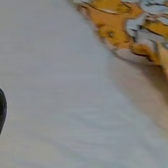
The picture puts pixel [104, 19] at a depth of 71.6 cm.
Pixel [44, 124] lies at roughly 39.7 cm from the camera.
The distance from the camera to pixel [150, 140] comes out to 39.2 cm.
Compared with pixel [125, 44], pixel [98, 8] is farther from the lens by 18.2 cm.
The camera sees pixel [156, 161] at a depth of 36.3 cm.
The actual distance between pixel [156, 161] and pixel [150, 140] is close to 3.5 cm.
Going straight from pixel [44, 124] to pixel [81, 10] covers 46.1 cm.
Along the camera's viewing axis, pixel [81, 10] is 77.8 cm out.
